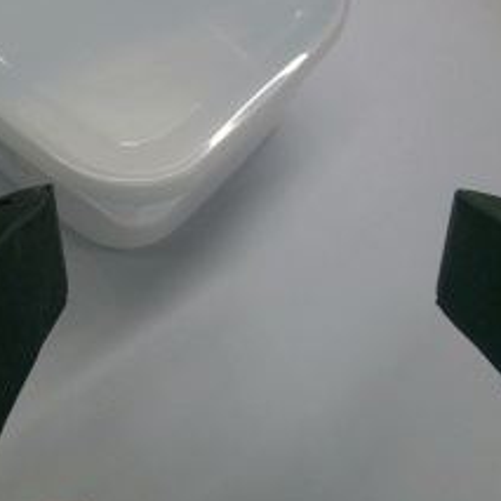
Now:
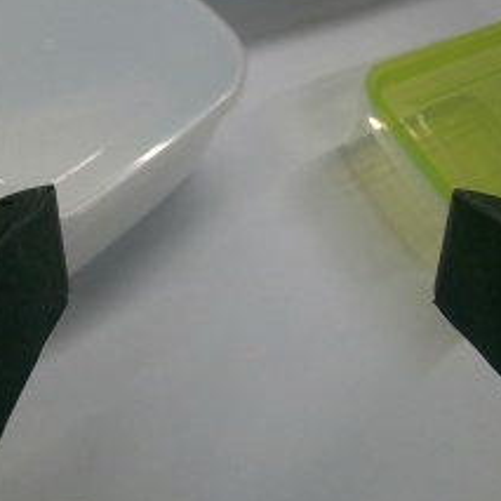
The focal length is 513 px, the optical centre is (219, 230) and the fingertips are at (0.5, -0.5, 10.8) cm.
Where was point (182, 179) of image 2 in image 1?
[272, 127]
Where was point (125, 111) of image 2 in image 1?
[218, 58]
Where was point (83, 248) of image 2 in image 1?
[174, 213]
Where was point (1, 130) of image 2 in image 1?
[93, 83]
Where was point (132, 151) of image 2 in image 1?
[229, 105]
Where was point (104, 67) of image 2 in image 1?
[190, 9]
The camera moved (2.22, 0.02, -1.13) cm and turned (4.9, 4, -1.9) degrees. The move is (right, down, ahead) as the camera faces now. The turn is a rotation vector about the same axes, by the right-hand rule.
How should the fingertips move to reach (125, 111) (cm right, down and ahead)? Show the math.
Same point in image 1: (218, 58)
Lens distortion: small
Corrected for the turn = (218, 58) rotated by (-4.9, -4, 1.9) degrees = (187, 105)
Disparity in x = 187 − 125 = 62 px
Pixels from centre = 187 − 219 = -32 px
Depth = (focal length × move right − pixels from centre × move ahead) / disparity = (513 × 2.22 − (-32) × (-1.13)) / 62 = (1138.86 − 36.16) / 62 = 1102.7 / 62 = 17.8 cm
Right of the camera = (x − centre x) × depth / focal length = (125 − 219) × 17.8 / 513 = -3.3 cm
Down from the camera = (y − centre y) × depth / focal length = (111 − 230) × 17.8 / 513 = -4.1 cm
Offset = (right, down, depth) − fingertips = (-3.3, -4.1, 17.8) − (0.5, -0.5, 10.8) = (-3.8, -3.6, 7.0) cm
Between the fingers? no
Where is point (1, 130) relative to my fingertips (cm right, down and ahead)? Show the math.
Same point in image 1: (93, 83)
Lens distortion: small
Corrected for the turn = (93, 83) rotated by (-4.9, -4, 1.9) degrees = (62, 122)
Disparity in x = 62 − 1 = 61 px
Pixels from centre = 62 − 219 = -157 px
Depth = (focal length × move right − pixels from centre × move ahead) / disparity = (513 × 2.22 − (-157) × (-1.13)) / 61 = (1138.86 − 177.41) / 61 = 961.45 / 61 = 15.8 cm
Right of the camera = (x − centre x) × depth / focal length = (1 − 219) × 15.8 / 513 = -6.7 cm
Down from the camera = (y − centre y) × depth / focal length = (130 − 230) × 15.8 / 513 = -3.1 cm
Offset = (right, down, depth) − fingertips = (-6.7, -3.1, 15.8) − (0.5, -0.5, 10.8) = (-7.2, -2.6, 5.0) cm
Between the fingers? no
